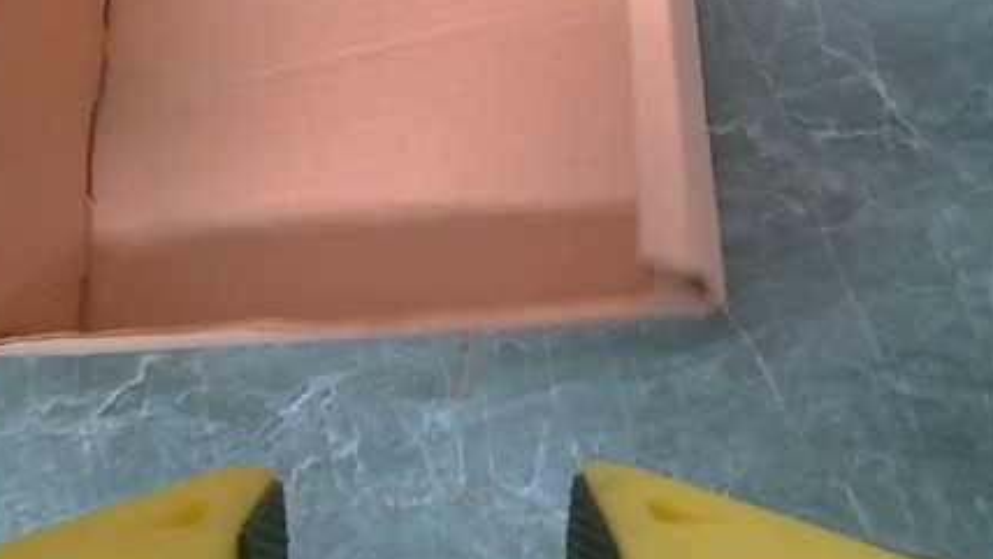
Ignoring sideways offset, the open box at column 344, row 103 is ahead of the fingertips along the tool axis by 10 cm.
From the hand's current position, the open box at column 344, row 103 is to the left.
